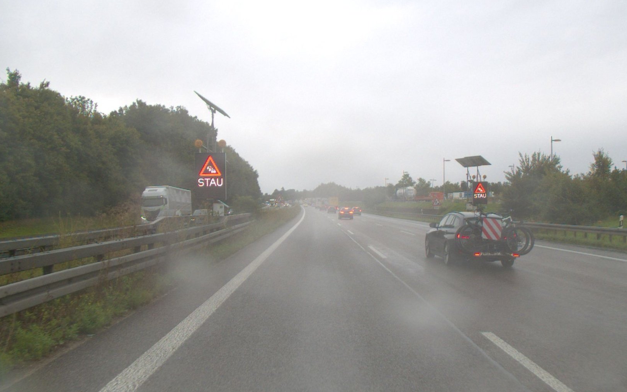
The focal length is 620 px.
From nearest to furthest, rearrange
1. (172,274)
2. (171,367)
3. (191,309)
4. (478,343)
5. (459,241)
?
(171,367), (478,343), (191,309), (172,274), (459,241)

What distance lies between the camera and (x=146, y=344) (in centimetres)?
706

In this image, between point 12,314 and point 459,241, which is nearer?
point 12,314

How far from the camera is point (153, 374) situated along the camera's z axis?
19.5 ft

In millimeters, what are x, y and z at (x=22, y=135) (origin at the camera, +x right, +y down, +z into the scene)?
(-26858, -5282, 58383)

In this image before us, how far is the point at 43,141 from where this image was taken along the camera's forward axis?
6517 cm

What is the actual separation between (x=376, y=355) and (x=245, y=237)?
734 inches

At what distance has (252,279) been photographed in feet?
44.7

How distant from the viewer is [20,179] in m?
56.3

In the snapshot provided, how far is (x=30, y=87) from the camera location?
2997 inches

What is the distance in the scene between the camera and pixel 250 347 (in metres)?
7.00

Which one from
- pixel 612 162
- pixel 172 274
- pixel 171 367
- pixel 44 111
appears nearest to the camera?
pixel 171 367

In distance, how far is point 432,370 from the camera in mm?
5984

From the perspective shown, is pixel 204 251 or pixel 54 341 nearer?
pixel 54 341

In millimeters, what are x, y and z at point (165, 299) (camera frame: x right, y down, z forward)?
(-2533, 1688, 10734)

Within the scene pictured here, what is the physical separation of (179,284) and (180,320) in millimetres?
3450

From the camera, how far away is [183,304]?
1010 cm

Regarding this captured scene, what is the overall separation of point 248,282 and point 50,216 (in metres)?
58.5

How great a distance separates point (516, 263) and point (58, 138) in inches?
2573

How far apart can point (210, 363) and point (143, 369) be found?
668mm

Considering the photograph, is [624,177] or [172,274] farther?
[624,177]

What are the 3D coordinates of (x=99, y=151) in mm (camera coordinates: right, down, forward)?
(-26447, -5209, 78023)

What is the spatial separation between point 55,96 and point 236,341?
8134 cm
